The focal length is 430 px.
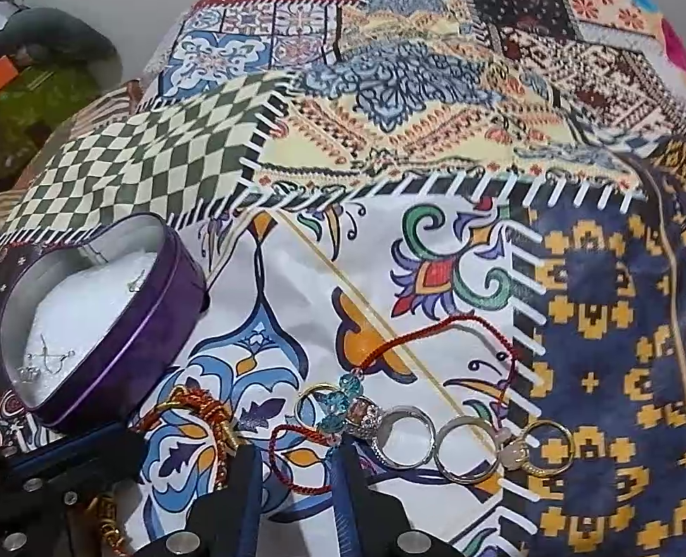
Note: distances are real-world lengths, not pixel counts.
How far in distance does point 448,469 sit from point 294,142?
0.154 m

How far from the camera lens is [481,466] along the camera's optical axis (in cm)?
12.1

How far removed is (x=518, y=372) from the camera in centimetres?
13.3

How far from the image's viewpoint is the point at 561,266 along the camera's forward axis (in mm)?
139

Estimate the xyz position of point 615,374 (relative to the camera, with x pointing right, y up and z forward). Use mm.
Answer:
(95, -28, 126)

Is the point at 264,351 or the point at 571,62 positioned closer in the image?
the point at 264,351

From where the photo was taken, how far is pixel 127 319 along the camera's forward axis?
0.464 feet

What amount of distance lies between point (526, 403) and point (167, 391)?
0.423 feet

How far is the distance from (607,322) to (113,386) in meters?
0.179

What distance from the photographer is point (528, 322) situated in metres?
0.136

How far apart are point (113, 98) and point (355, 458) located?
1.033m

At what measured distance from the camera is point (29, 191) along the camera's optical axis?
0.275 meters

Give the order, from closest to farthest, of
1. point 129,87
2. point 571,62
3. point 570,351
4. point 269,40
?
point 570,351 < point 571,62 < point 269,40 < point 129,87

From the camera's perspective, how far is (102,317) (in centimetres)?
15.9

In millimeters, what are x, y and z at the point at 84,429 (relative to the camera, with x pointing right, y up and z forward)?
(-96, -54, 134)

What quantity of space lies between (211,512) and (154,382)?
0.298ft

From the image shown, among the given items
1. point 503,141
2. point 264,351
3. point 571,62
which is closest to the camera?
point 264,351

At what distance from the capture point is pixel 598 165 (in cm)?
15.6

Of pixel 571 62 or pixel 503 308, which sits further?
pixel 571 62

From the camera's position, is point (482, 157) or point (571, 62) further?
point (571, 62)

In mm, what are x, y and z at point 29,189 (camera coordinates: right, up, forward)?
(-246, 84, 280)

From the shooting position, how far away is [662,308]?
12.9 cm

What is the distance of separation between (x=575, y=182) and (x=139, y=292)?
6.67 inches
